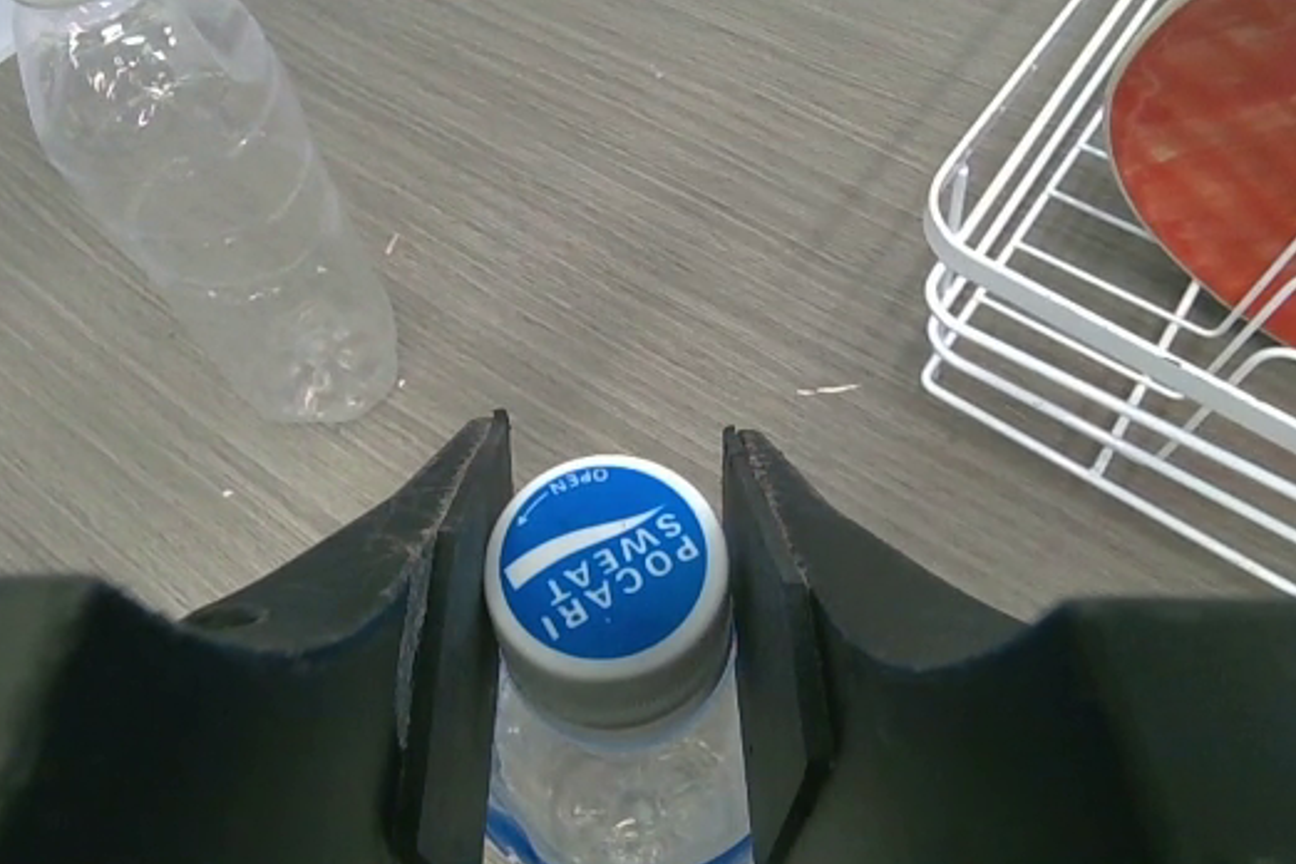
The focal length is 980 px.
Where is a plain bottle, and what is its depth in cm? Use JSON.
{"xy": [165, 110], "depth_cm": 23.0}
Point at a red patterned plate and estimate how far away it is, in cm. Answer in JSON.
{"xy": [1267, 98], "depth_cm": 26.7}
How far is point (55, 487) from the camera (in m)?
0.353
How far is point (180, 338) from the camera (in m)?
0.383
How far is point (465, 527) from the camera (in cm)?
10.5
